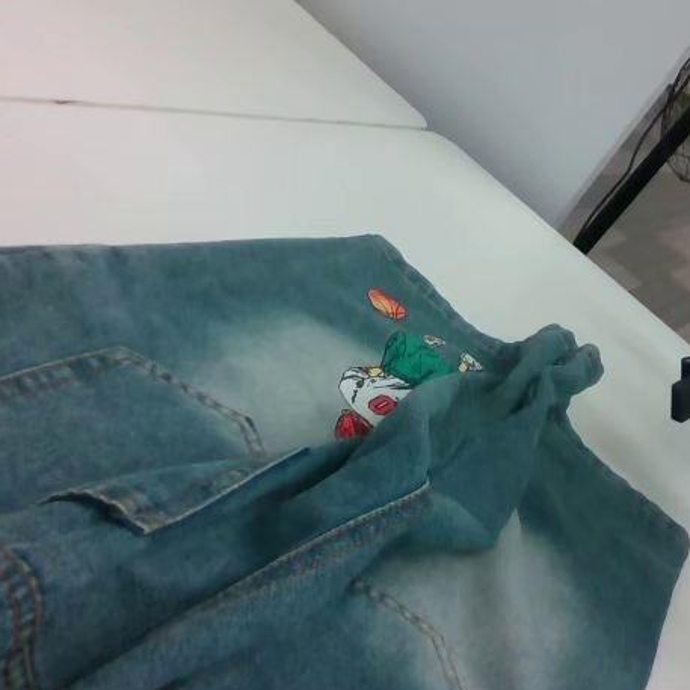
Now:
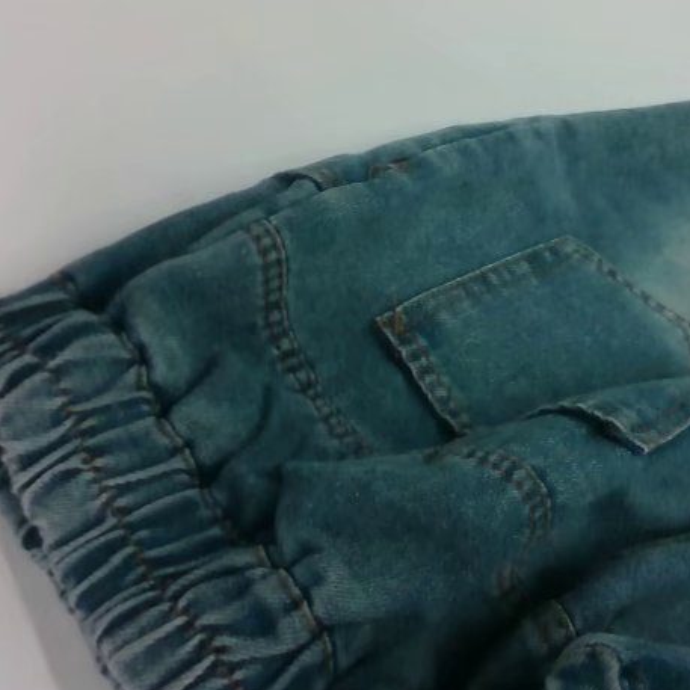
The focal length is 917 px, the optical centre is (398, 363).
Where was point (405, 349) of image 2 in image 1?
out of view
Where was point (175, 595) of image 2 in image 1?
out of view
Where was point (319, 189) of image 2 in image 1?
out of view
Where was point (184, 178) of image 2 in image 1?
out of view
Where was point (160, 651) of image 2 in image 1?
out of view
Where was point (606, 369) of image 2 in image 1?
[153, 458]
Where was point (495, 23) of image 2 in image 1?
[51, 172]
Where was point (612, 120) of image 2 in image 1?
[167, 251]
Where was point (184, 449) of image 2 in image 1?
out of view
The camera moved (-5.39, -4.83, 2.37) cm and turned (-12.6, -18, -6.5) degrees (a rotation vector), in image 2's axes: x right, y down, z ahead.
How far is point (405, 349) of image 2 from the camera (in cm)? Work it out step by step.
Match in image 1: out of view, so can't triangulate
Estimated depth ≈ 29.0 cm
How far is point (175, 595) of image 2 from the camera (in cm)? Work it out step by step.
Match in image 1: out of view, so can't triangulate
Estimated depth ≈ 21.1 cm
